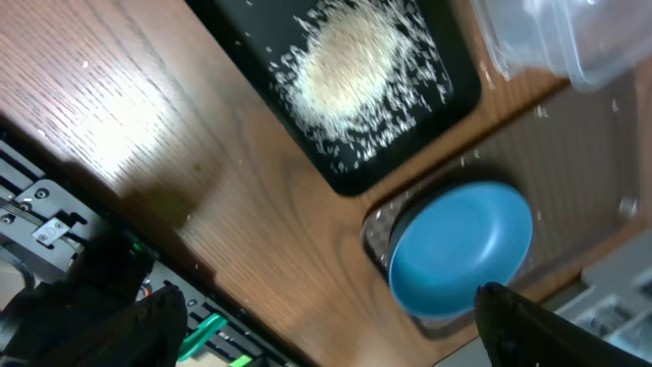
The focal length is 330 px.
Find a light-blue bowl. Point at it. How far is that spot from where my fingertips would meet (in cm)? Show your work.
Where the fingertips would meet: pixel (325, 301), depth ~ 9.5 cm
Light-blue bowl: pixel (460, 240), depth ~ 46.8 cm
Forward = object depth - fingertip depth = 46.8 - 9.5 = 37.3 cm
Right of the fingertips ~ 18.8 cm
Down from the fingertips ~ 4.5 cm
Straight-line distance = sqrt(forward**2 + right**2 + down**2) = sqrt(37.3**2 + 18.8**2 + 4.5**2) = 42.0 cm
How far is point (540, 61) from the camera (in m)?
0.338
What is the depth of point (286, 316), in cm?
45.3
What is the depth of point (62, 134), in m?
0.296
